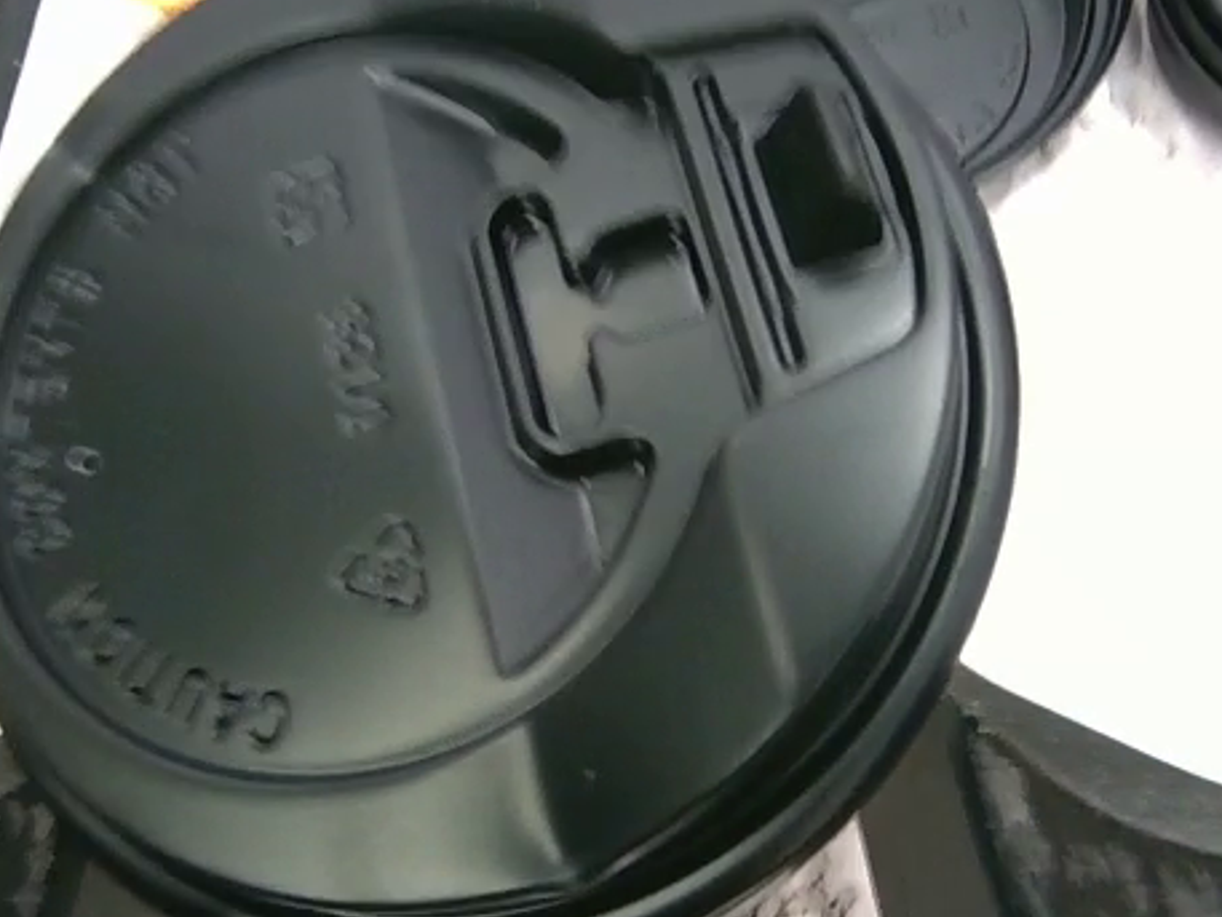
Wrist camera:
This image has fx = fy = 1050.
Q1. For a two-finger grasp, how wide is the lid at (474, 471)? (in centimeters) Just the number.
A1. 7.9

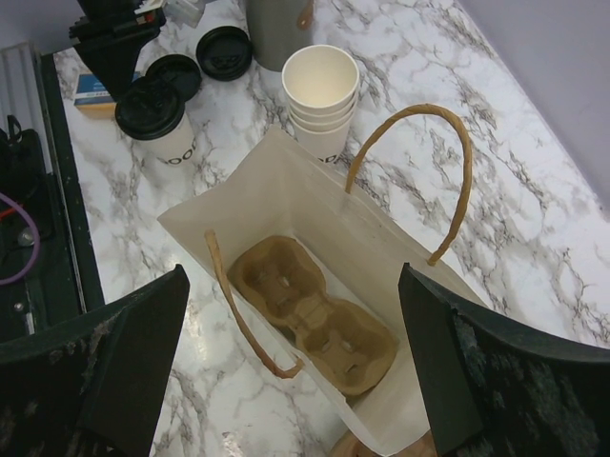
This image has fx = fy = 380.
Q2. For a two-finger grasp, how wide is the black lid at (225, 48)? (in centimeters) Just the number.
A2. 9.1

